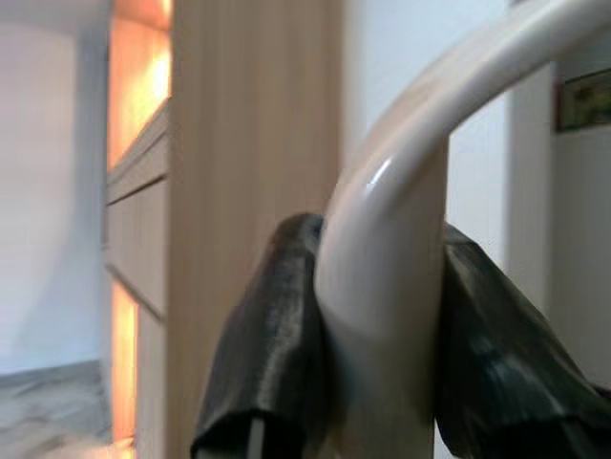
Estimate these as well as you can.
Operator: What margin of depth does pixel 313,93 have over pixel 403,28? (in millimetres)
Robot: 130 mm
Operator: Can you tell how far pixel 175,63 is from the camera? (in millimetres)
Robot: 804 mm
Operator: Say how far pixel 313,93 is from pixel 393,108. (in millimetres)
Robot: 923 mm
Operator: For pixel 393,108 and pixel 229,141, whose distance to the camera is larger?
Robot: pixel 229,141
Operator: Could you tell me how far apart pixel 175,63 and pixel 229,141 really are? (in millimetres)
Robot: 189 mm
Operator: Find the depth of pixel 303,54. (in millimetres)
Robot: 916 mm
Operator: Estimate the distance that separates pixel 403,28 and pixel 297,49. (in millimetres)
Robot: 246 mm
